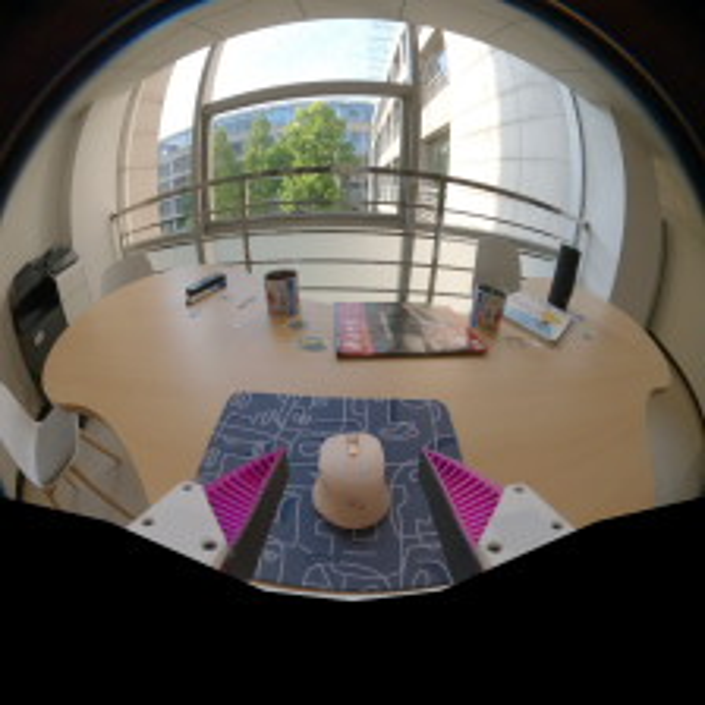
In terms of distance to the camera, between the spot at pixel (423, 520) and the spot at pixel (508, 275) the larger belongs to the spot at pixel (508, 275).
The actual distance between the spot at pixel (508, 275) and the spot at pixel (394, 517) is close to 1.5 meters.
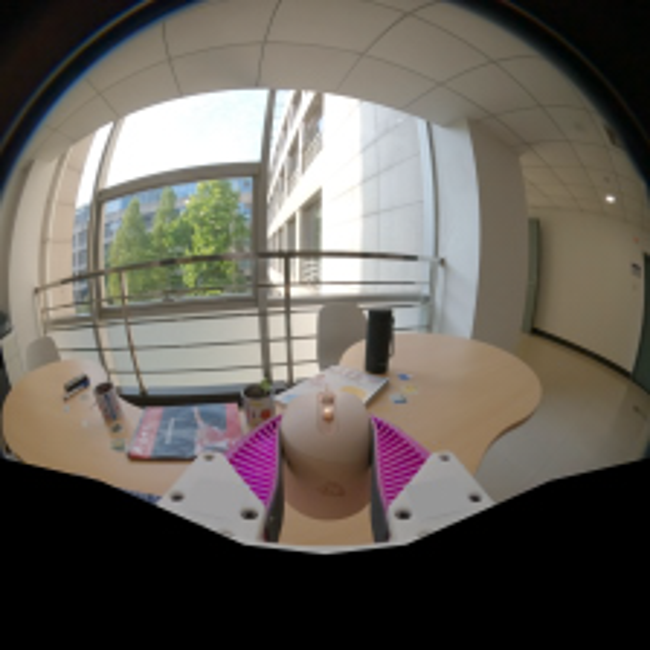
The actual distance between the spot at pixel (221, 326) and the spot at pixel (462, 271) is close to 2.0 meters.
